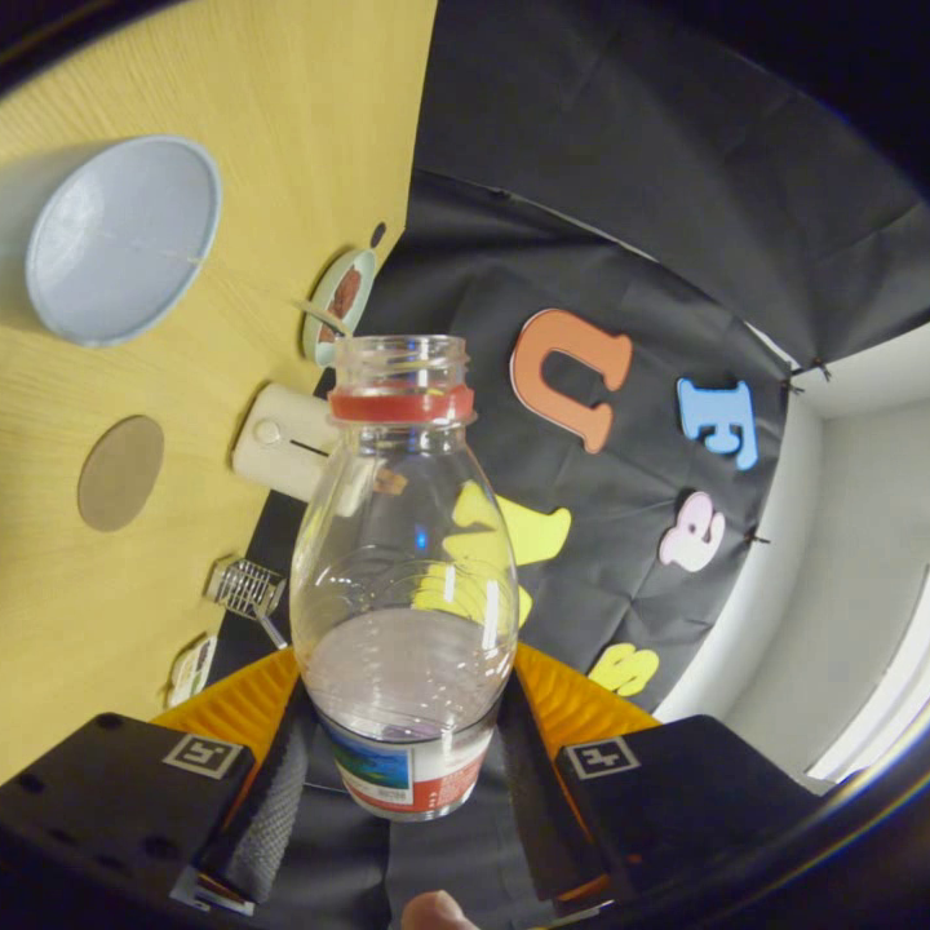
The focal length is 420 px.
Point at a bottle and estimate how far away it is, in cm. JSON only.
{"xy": [402, 563], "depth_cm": 9.2}
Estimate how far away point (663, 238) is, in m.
0.790
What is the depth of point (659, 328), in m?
0.957
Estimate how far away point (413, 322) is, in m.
0.848
